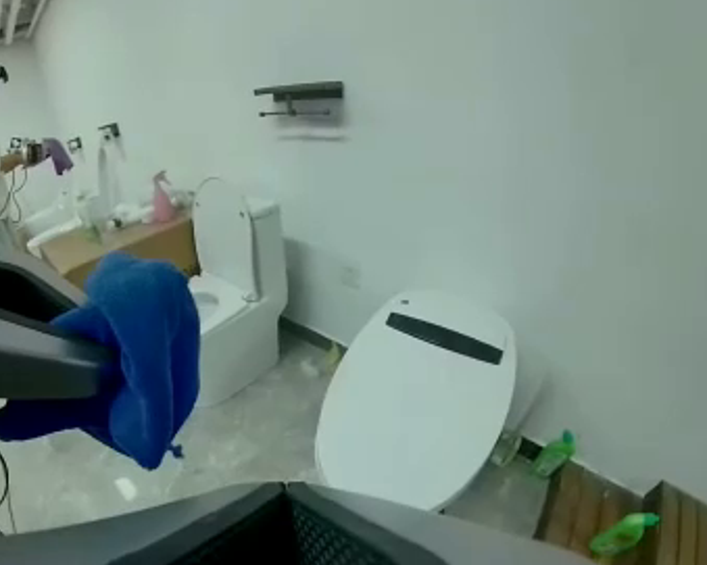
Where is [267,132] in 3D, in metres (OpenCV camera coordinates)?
(-0.321, -0.612, 1.200)

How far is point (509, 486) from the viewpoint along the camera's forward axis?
3.068ft

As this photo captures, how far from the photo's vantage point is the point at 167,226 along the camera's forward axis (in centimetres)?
153.4

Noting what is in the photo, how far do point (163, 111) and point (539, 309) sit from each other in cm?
204.4

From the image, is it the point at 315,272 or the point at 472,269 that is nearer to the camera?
the point at 472,269

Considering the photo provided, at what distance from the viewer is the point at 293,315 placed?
1605mm

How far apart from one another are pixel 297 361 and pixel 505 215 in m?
1.193

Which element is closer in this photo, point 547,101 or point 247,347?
point 547,101

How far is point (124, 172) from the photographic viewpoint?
217.0cm

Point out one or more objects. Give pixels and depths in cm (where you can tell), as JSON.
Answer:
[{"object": "lid", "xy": [418, 405], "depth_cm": 69.9}, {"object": "cloth", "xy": [138, 353]}]

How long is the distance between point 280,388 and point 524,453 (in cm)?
108.4

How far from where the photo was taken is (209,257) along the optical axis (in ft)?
4.491

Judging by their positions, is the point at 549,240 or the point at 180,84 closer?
the point at 549,240

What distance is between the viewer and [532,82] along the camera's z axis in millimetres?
665

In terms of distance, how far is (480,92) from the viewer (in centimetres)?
74.7

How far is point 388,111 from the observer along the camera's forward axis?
90.8cm

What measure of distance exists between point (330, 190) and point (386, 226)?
0.252m

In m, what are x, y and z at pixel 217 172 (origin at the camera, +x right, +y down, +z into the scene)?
(-0.665, -0.581, 1.491)
